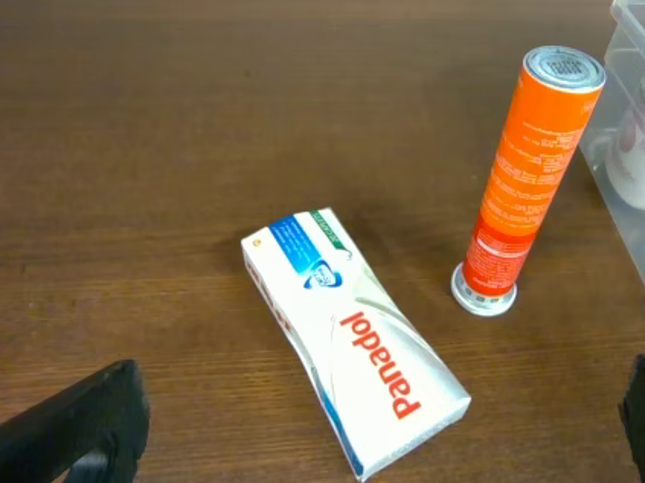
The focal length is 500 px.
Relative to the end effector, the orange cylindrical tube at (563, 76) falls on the right.
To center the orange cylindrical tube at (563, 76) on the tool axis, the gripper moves 6 cm right and 4 cm up.
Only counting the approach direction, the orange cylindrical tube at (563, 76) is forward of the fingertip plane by 9 cm.
